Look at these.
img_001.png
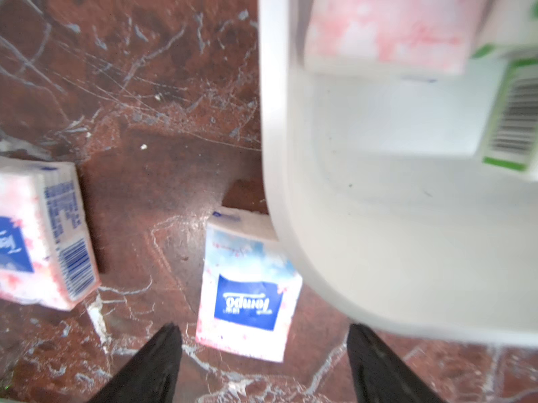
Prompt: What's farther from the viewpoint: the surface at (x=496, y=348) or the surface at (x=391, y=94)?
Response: The surface at (x=496, y=348).

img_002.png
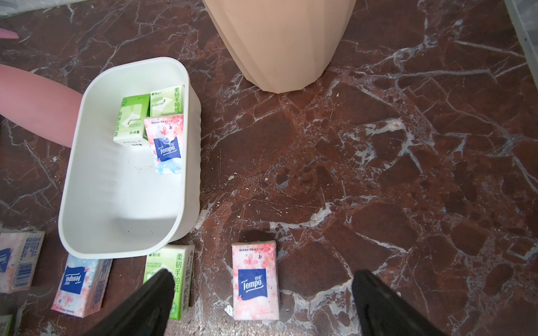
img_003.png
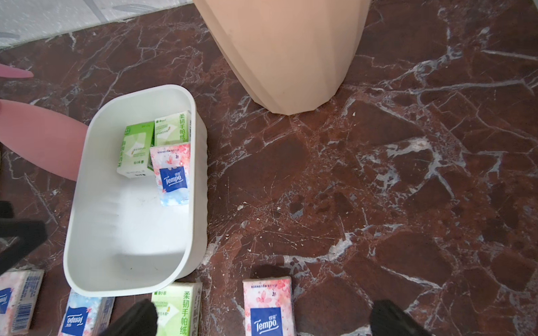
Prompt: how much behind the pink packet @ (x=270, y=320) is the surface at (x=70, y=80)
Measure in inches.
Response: 9.2 inches.

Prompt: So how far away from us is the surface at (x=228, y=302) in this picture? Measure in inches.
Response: 10.5 inches.

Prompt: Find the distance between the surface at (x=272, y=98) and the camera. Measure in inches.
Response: 11.4 inches.

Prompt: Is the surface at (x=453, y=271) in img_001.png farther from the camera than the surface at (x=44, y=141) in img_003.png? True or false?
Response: False.

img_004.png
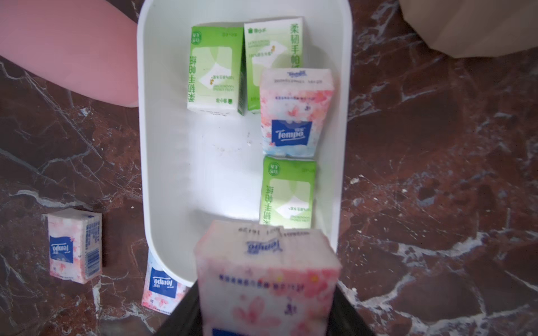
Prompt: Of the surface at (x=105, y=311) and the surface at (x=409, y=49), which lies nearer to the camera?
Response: The surface at (x=409, y=49).

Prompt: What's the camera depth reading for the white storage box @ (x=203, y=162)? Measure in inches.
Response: 8.6 inches.

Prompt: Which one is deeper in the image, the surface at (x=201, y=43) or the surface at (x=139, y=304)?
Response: The surface at (x=139, y=304).

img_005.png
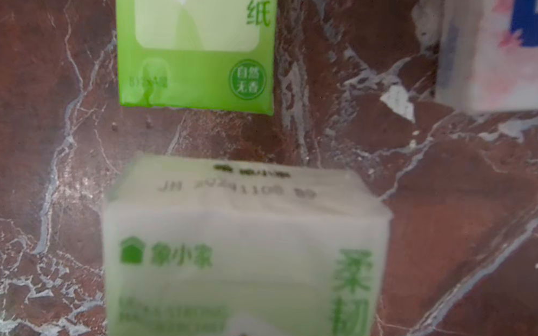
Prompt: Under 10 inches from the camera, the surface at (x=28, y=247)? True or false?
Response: True.

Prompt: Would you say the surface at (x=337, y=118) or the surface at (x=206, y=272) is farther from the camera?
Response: The surface at (x=337, y=118).

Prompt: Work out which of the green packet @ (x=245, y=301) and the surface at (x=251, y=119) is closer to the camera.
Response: The green packet @ (x=245, y=301).

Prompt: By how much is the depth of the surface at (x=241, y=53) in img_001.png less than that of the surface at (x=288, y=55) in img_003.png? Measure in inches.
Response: 4.5 inches.

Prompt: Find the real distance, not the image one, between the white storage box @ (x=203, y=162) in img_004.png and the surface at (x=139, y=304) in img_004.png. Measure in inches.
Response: 8.0 inches.

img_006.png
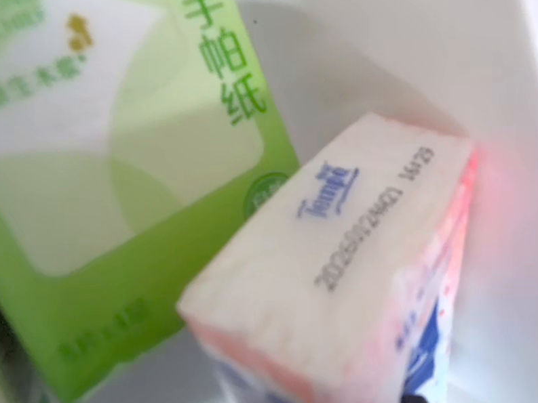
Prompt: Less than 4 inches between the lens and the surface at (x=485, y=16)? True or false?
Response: True.

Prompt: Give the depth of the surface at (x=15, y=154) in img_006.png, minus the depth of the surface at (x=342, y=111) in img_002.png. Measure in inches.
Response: -8.2 inches.

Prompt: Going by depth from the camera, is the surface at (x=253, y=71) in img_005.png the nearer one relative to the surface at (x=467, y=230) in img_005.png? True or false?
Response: True.

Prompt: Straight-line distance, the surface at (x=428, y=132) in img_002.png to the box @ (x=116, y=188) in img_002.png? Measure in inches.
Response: 18.1 inches.

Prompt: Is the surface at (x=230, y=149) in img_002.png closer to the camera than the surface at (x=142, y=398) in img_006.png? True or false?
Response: False.

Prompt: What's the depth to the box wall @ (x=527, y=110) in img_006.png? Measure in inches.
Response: 2.6 inches.

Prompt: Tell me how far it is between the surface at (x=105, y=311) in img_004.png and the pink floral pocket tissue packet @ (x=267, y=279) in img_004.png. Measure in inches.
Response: 13.0 inches.

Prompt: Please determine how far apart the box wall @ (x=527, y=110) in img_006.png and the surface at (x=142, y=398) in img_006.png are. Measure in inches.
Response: 3.8 inches.

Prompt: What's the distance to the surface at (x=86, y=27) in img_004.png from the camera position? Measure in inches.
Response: 5.4 inches.

